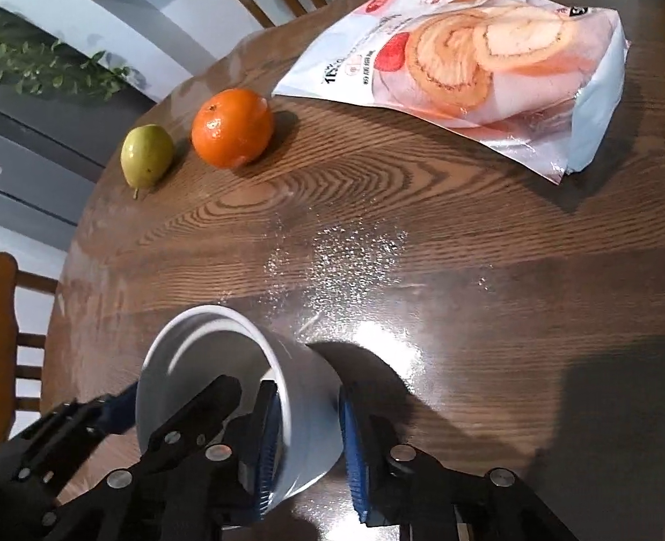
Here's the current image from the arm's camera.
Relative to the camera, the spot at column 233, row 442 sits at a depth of 7.7 cm.
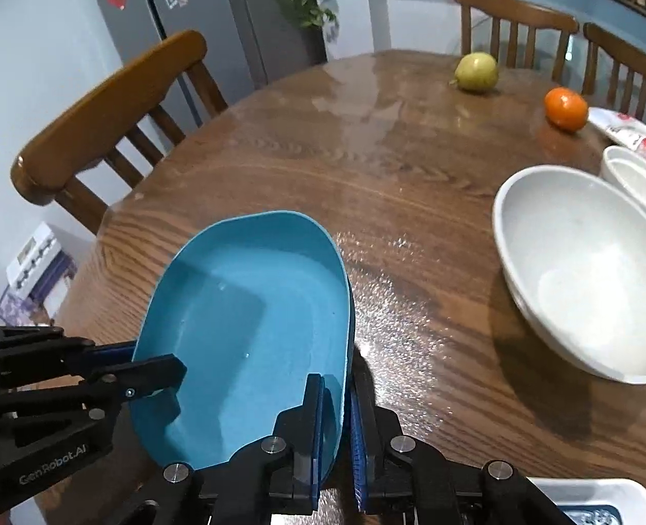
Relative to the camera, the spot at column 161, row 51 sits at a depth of 40.6 cm.
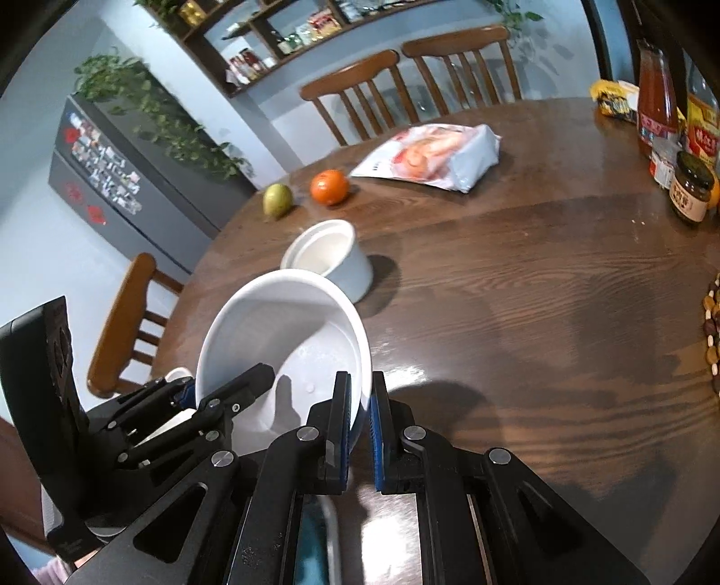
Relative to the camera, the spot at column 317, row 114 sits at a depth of 114.3 cm.
